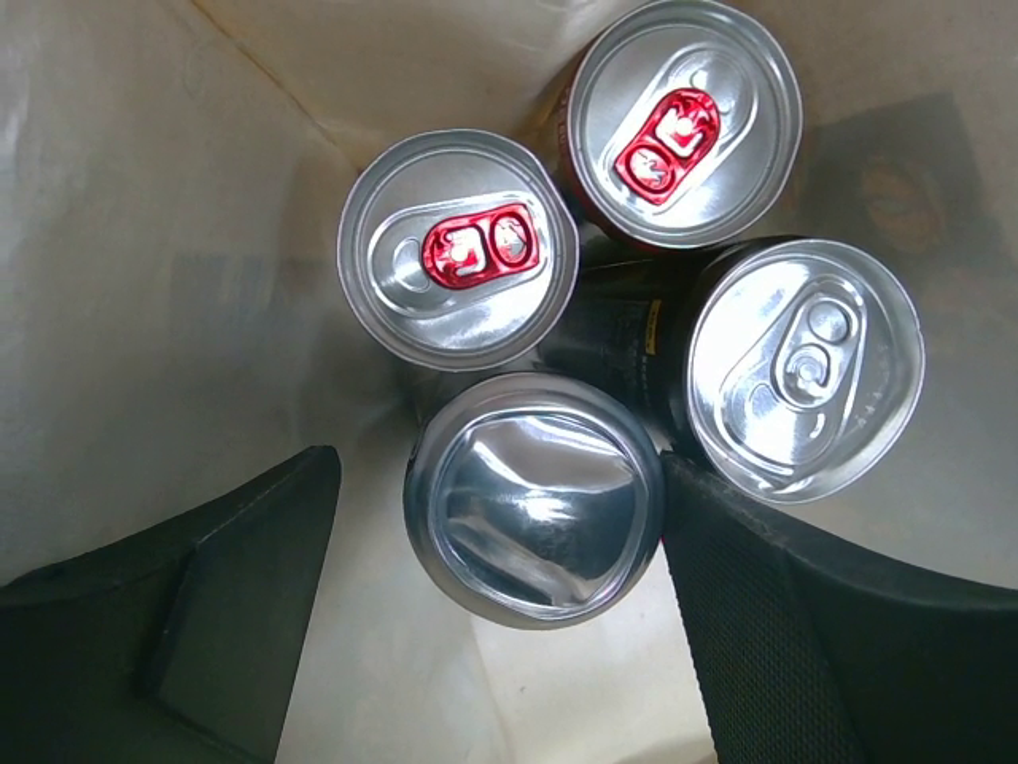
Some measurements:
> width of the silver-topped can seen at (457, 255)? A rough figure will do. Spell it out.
Five centimetres
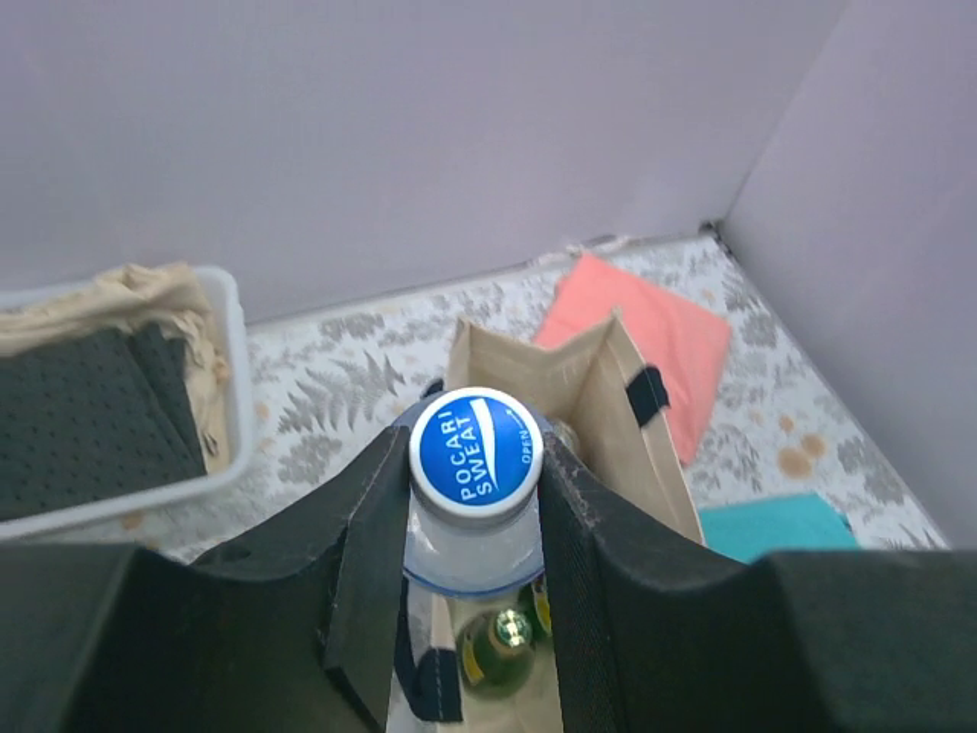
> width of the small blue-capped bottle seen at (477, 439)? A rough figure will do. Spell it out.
Three centimetres
